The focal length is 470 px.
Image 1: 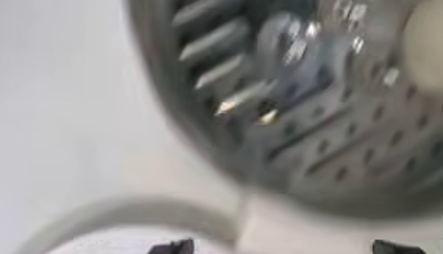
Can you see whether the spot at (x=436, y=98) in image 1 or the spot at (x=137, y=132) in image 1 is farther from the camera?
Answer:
spot at (x=137, y=132) in image 1
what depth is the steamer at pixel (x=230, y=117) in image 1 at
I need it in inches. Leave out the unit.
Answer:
13.1
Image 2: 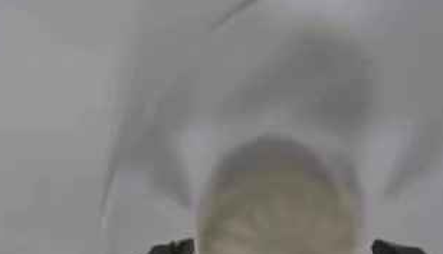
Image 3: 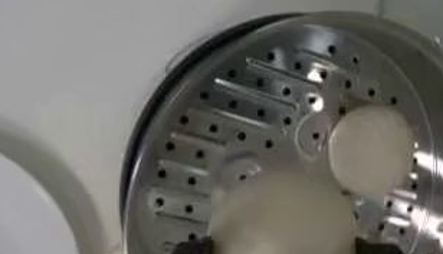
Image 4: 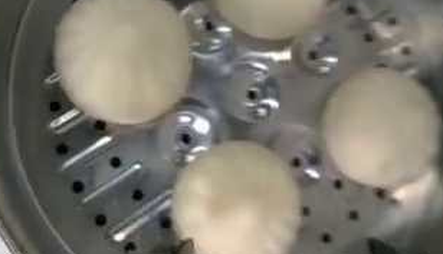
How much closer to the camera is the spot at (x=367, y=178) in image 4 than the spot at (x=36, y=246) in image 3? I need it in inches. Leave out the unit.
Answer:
8.0
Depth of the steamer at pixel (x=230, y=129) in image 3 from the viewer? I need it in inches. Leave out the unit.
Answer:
15.1
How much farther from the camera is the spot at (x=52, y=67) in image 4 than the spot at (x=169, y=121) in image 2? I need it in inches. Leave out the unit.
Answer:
1.5
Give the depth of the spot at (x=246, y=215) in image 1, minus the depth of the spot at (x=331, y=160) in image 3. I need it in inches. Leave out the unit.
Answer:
3.0
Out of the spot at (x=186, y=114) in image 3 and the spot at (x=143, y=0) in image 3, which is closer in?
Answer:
spot at (x=186, y=114) in image 3
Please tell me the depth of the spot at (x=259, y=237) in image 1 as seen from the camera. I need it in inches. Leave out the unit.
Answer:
18.6
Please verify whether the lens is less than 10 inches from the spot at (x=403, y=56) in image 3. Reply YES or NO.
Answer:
NO.
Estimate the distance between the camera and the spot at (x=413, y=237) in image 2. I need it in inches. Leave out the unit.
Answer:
10.1
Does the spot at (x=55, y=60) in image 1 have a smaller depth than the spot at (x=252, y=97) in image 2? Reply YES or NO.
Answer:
NO.
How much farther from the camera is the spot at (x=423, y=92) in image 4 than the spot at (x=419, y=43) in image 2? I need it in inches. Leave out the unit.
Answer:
1.7
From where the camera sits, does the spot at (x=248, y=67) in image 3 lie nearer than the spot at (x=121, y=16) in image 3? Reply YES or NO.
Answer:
YES.
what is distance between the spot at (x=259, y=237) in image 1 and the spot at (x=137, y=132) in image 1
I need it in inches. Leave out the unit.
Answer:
6.3
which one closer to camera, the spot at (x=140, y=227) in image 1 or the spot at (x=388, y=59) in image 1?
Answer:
spot at (x=388, y=59) in image 1
